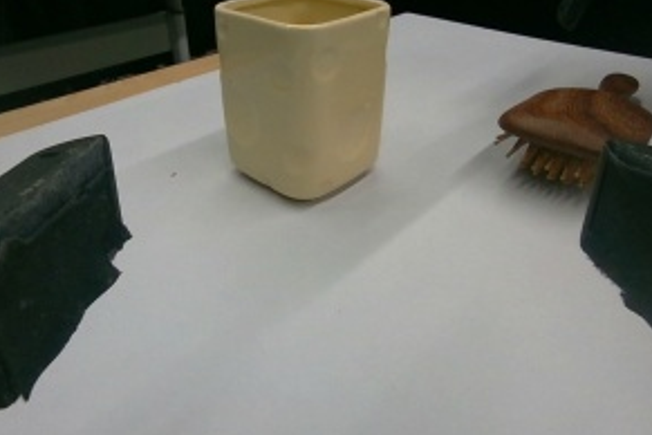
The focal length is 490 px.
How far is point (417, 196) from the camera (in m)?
0.311
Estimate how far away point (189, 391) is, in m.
0.192
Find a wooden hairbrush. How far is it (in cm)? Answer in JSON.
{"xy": [563, 124], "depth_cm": 30.0}
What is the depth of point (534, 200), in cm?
30.9
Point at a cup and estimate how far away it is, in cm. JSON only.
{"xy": [299, 34], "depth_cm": 24.2}
